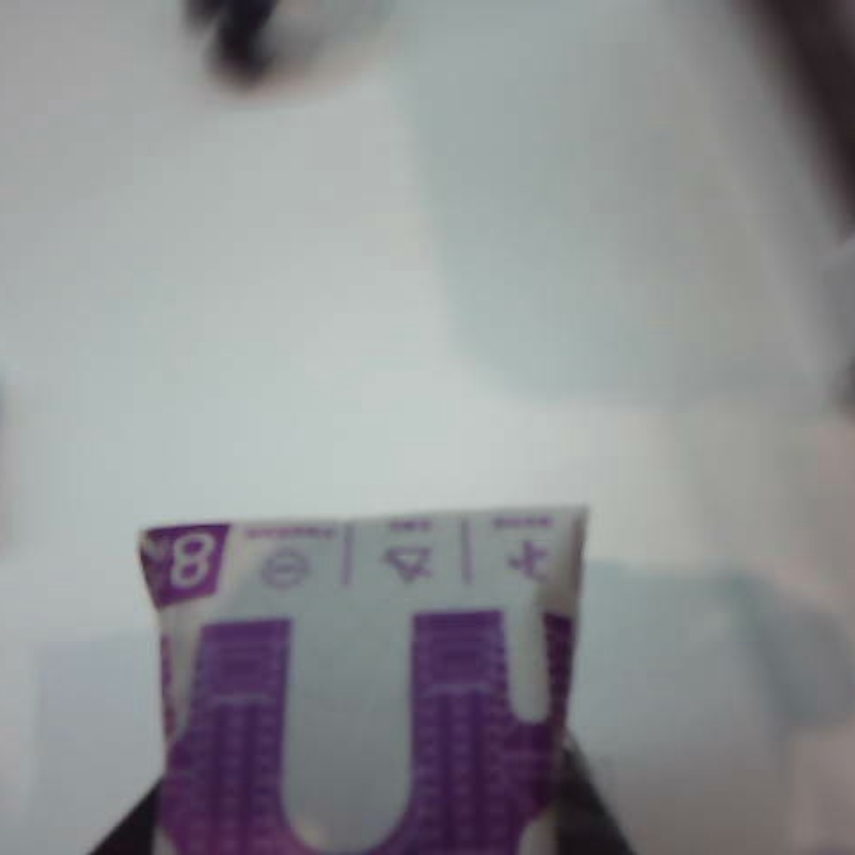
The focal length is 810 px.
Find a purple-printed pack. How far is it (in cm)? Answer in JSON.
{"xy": [366, 672], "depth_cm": 8.5}
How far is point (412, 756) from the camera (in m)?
0.082
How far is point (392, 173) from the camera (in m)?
0.224
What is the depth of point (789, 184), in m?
0.221
